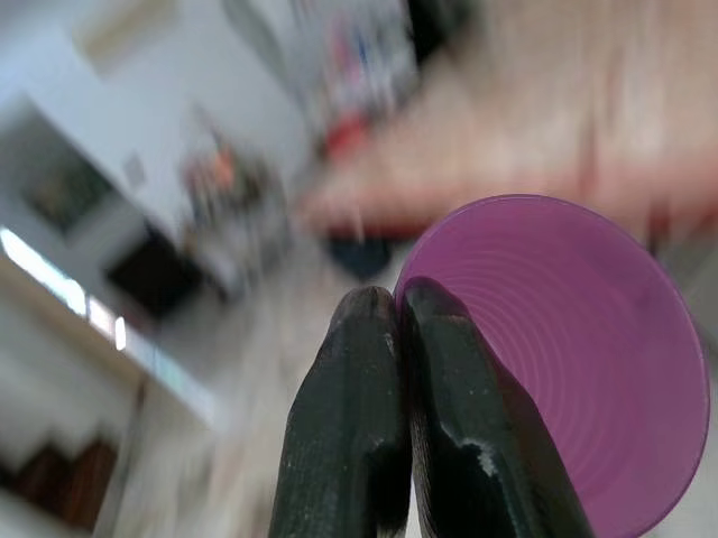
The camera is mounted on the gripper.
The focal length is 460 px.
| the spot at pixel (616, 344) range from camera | 11.2 cm |
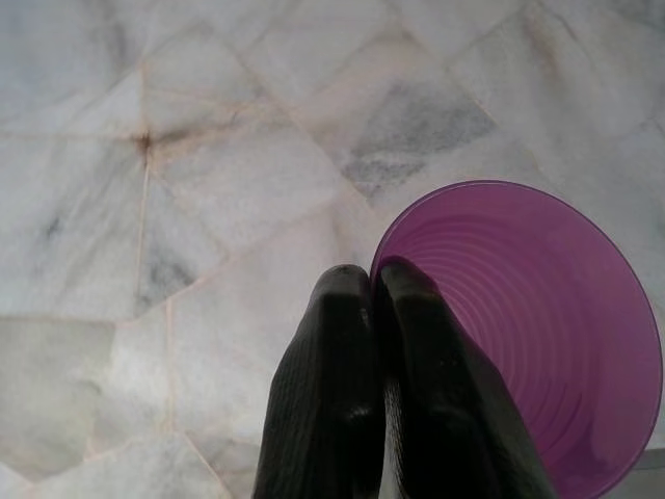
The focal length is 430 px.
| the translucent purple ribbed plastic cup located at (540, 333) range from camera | 12.5 cm |
